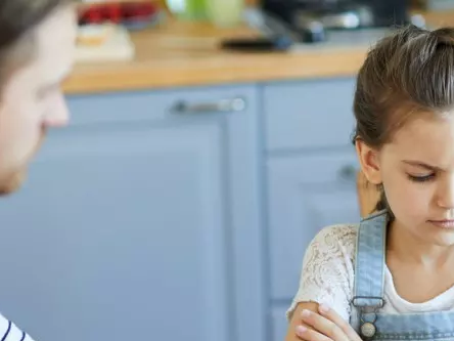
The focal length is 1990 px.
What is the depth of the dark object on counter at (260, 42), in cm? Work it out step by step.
Endpoints: (220, 45), (292, 43)
Physical size ≈ 13.3 cm
Size in pixels = √((292 − 220)² + (45 − 43)²) = 72 px
Depth = focal length × physical size ÷ size in pixels = 1990 × 13.3 ÷ 72 = 367.6 cm
